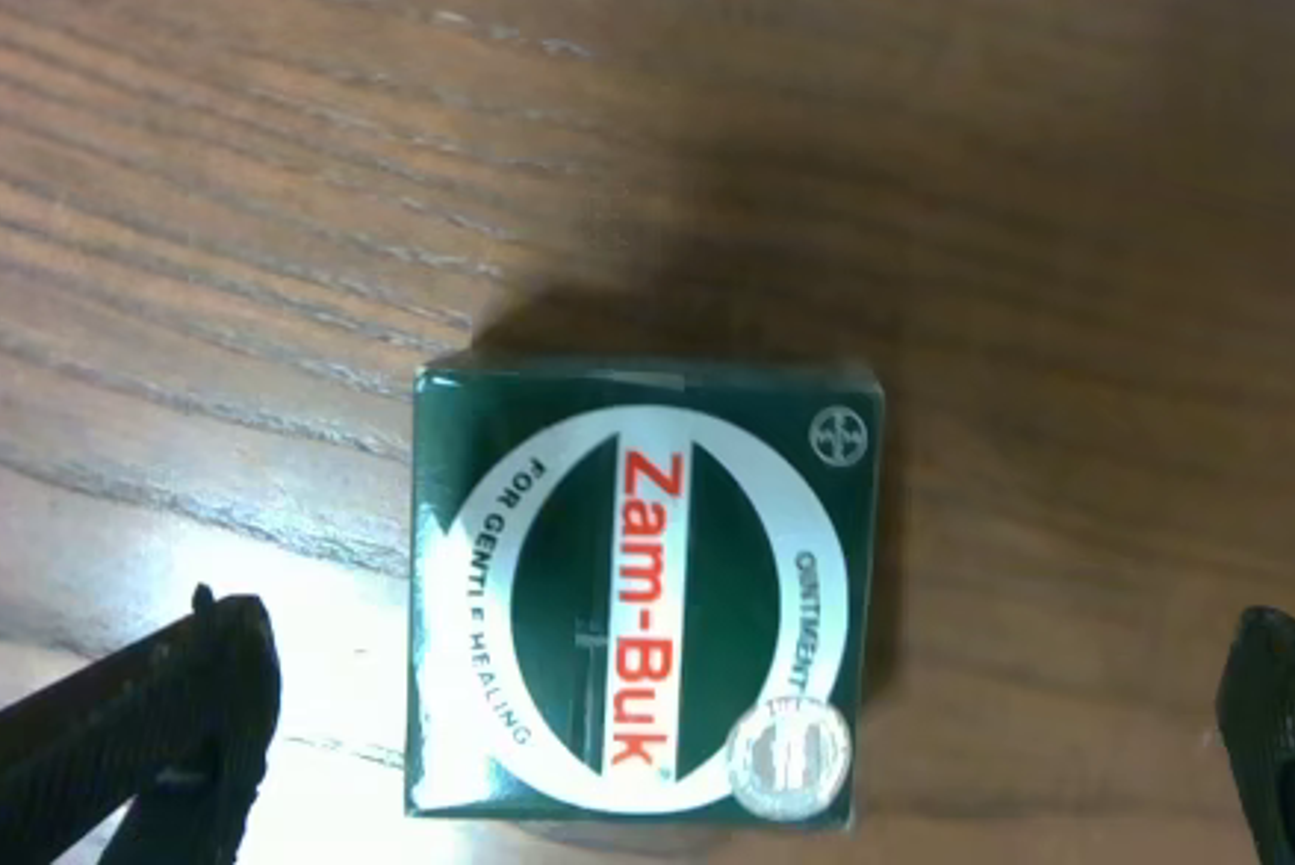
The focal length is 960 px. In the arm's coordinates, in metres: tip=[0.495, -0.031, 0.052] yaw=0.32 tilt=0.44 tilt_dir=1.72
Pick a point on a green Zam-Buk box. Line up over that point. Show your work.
Green Zam-Buk box: at (647, 491)
Spot straight below the gripper: (728, 598)
Gap right in the picture ≈ -0.011 m
Gap up in the picture ≈ 0.014 m
Picture right, in the arm's axes = (cos(yaw), sin(yaw)) = (cos(0.32), sin(0.32)) = (0.949, 0.315)
Picture up, in the arm's axes = (-sin(yaw), cos(yaw)) = (-0.315, 0.949)
Move = gap right × picture right + gap up × picture up = -0.011 × (0.949, 0.315) + 0.014 × (-0.315, 0.949) = (-0.015, 0.010) m
Goal = tip + move = (0.495, -0.031) + (-0.015, 0.010) = (0.480, -0.021) m
Distance to move = √((-0.015)² + 0.010²) = 0.018 m
Lined up to begin with (within 0.02 m)? 0.018 < 0.02, so yes
